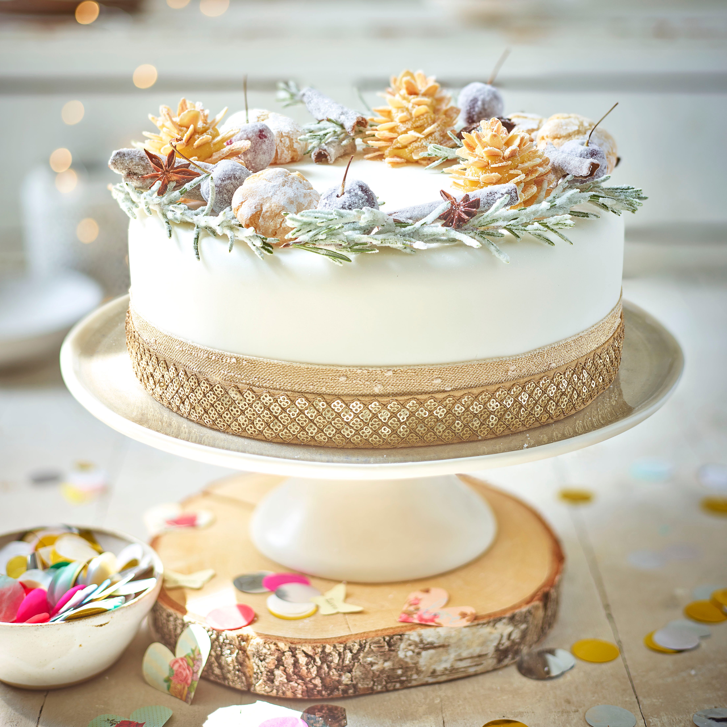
how long is the white fondant cake at pixel (x=376, y=287) actually, not in the image
(Unit: centimeters) Number only.
20.3
How long would the white cake stand at pixel (x=366, y=484) be if I held it up to a ruler, in centimeters? Number only.
29.1
How wide is the paper confetti at pixel (x=178, y=664) from the gripper's point of view, in centimeters? Number only.
2.8
What's the straight distance from the gold sequin ribbon at pixel (x=376, y=391) over to the paper confetti at pixel (x=178, y=664), in centimeters? Number only.
17.8
